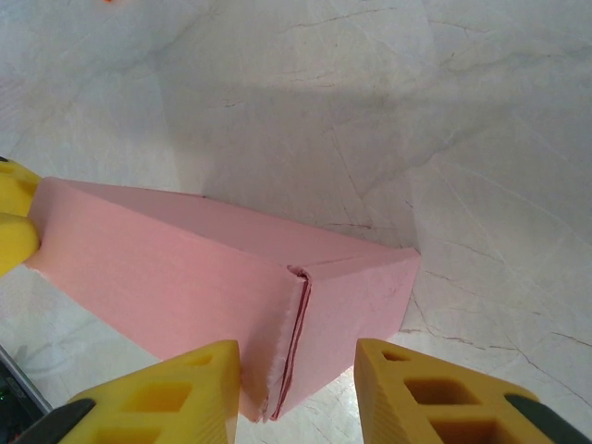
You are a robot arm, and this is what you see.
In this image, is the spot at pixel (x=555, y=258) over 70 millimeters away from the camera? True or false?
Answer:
true
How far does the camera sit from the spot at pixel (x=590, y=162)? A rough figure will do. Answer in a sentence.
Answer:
The estimated depth of the spot at pixel (x=590, y=162) from the camera is 137 millimeters.
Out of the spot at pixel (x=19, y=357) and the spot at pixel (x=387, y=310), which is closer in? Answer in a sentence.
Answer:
The nearer to the camera, of the spot at pixel (x=19, y=357) and the spot at pixel (x=387, y=310), is the spot at pixel (x=387, y=310).
